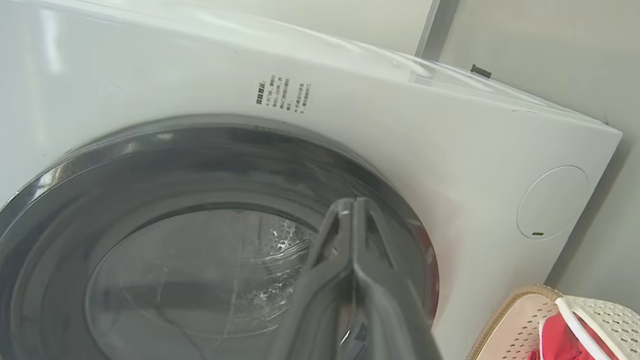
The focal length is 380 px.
1. What distance separates pixel column 121, row 235 from pixel column 363, row 169?
(A) 12.9 cm
(B) 25.5 cm
(C) 18.1 cm
B
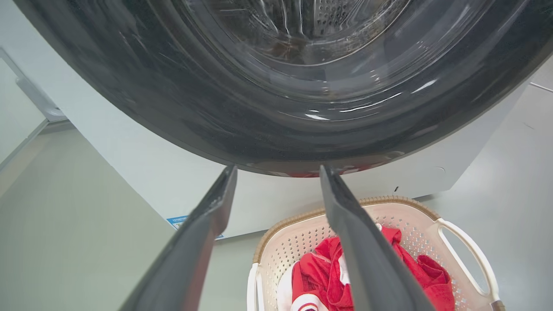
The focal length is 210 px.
2. What distance separates the basket near column 303, row 241 from pixel column 213, row 52?
(A) 32.4 cm
(B) 17.7 cm
(C) 9.6 cm
(D) 5.3 cm
A
